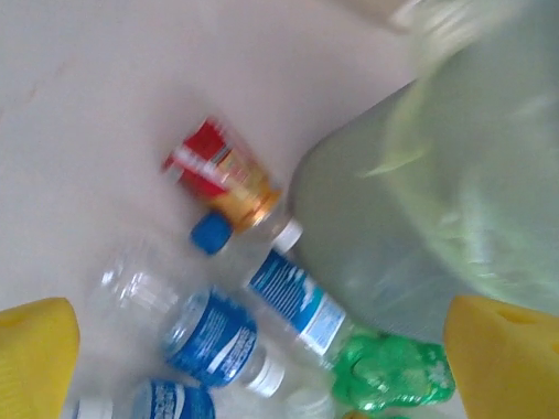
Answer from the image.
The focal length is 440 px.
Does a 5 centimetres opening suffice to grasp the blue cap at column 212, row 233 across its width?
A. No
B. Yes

B

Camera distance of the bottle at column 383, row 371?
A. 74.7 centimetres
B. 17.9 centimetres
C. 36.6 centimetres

C

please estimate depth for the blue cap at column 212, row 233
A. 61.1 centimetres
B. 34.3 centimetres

B

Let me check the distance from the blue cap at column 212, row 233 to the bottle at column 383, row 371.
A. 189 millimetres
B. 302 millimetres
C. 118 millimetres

A

